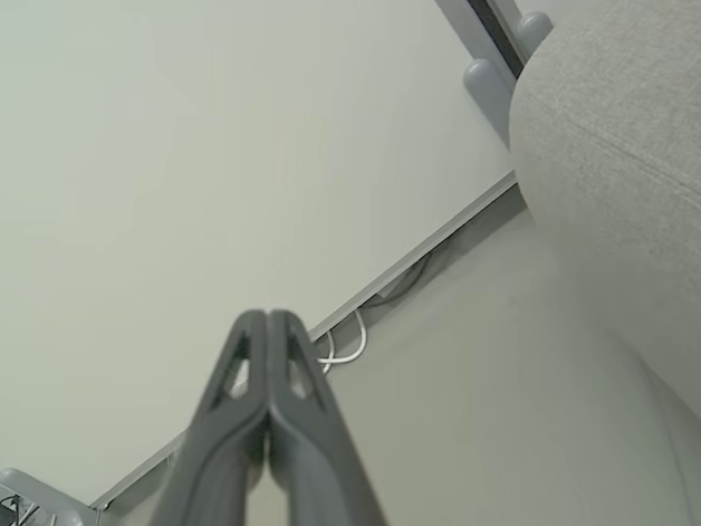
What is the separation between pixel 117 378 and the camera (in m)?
0.798

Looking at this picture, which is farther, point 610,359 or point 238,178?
point 238,178

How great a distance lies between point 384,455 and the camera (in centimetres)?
70.3

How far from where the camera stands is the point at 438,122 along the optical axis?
28.83 inches

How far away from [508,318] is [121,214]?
52.0cm

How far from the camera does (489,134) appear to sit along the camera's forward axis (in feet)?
2.489

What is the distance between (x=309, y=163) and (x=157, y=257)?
241 millimetres

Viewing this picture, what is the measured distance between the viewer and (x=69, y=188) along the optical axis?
65.0cm

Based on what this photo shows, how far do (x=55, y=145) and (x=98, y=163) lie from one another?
0.176 ft

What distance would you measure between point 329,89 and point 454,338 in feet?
1.201

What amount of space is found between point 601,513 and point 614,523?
14 millimetres

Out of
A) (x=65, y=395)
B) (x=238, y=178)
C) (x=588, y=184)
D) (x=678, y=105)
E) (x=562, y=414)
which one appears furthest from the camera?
(x=65, y=395)

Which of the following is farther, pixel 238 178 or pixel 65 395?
pixel 65 395

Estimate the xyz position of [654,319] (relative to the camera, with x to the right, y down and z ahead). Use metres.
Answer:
(0.169, 0.033, 0.329)

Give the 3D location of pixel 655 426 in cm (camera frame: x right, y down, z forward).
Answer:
(28.3, 15.4, 53.9)

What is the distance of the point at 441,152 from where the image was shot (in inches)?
29.64

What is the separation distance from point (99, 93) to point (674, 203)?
580 mm

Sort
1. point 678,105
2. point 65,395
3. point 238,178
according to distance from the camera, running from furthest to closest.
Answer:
point 65,395 > point 238,178 > point 678,105

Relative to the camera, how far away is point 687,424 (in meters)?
0.523

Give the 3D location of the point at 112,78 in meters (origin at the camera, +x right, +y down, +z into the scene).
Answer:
(-0.275, -0.213, 0.607)

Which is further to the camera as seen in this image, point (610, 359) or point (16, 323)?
point (16, 323)

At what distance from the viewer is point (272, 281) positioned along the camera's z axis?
0.782 m

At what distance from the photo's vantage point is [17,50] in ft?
1.866
